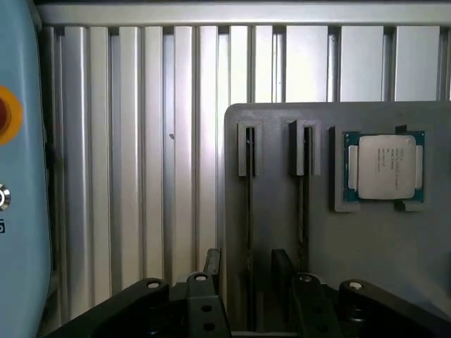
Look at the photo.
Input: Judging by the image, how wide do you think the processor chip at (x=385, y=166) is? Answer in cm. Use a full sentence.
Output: The width across the processor chip at (x=385, y=166) works out to 3.8cm.
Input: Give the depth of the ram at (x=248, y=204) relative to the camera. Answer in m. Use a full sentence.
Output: Seen from the camera, the ram at (x=248, y=204) lies at a depth of 0.196m.
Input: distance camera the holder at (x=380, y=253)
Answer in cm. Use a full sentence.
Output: Measured from the camera, the holder at (x=380, y=253) is 19.7cm away.
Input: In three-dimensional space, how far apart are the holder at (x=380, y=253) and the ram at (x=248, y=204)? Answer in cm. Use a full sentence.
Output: The holder at (x=380, y=253) and the ram at (x=248, y=204) are 10.2cm apart.
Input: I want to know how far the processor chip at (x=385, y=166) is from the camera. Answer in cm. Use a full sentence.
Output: From where the picture was taken, the processor chip at (x=385, y=166) is about 18.0cm away.
